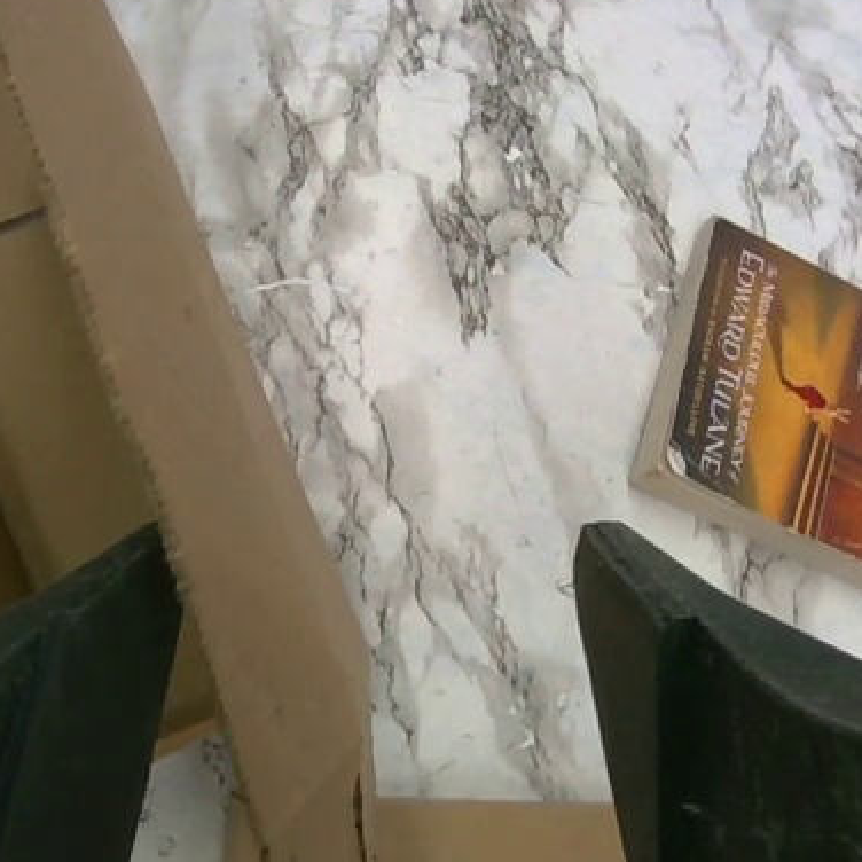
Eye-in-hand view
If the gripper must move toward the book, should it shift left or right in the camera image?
right
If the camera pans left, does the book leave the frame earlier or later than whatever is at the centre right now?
earlier
